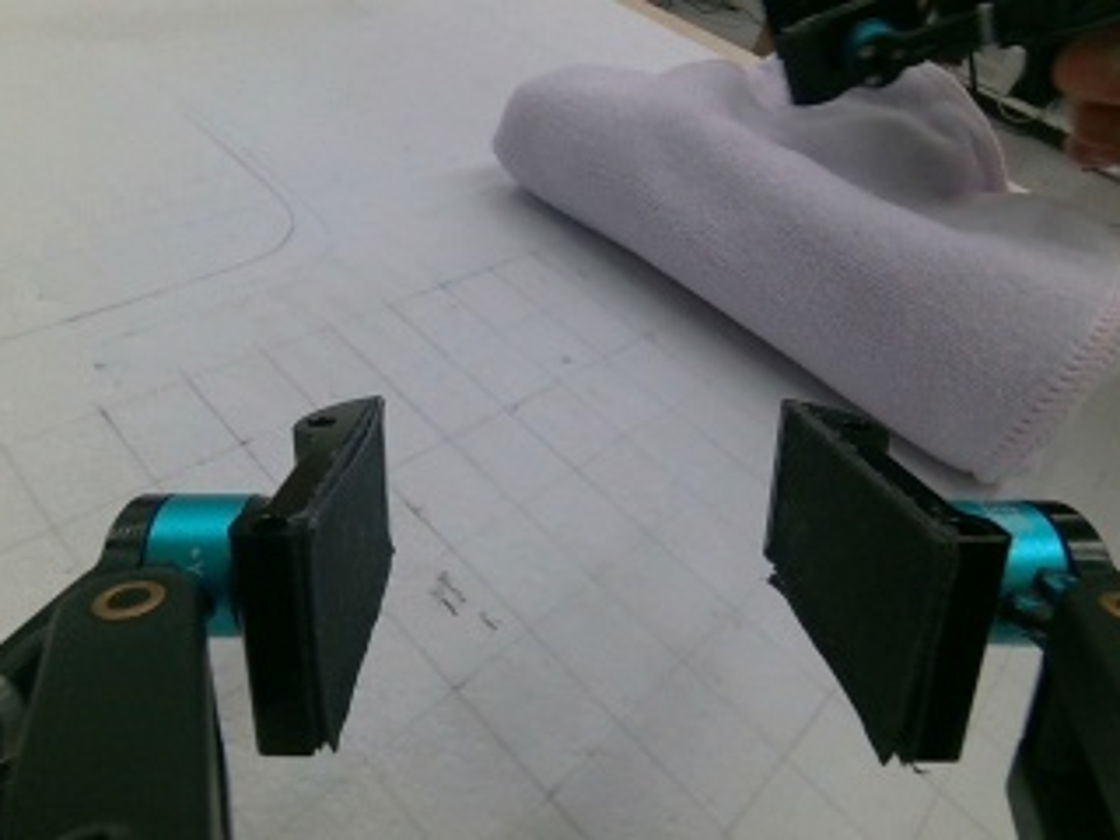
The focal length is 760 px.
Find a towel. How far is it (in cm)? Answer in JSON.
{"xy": [936, 288], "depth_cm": 19.1}
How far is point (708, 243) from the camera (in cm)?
22.3
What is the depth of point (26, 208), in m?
0.207
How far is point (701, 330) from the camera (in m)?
0.235
